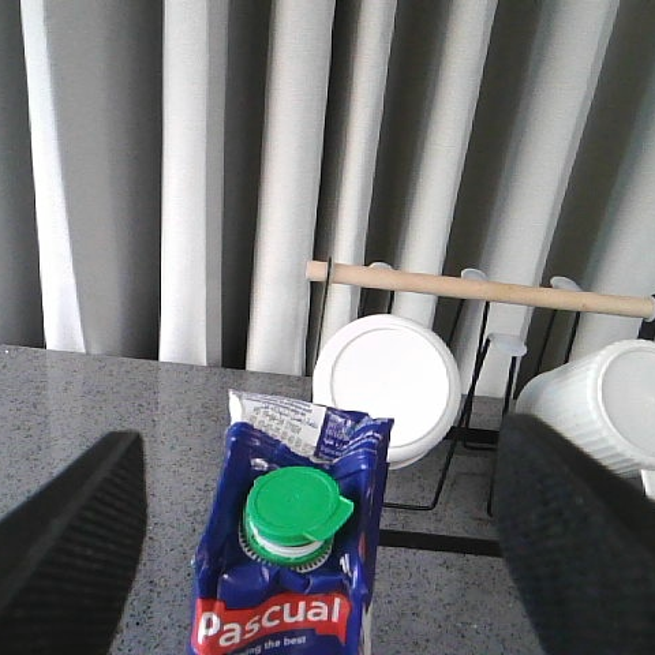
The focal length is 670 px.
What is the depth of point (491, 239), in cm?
58.3
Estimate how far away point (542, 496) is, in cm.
9.5
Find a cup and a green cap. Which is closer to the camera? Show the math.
Cup: pixel (628, 401), depth ~ 38.8 cm
Green cap: pixel (295, 508), depth ~ 21.8 cm
Depths: 21.8 < 38.8
Answer: green cap
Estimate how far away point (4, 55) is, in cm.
54.9
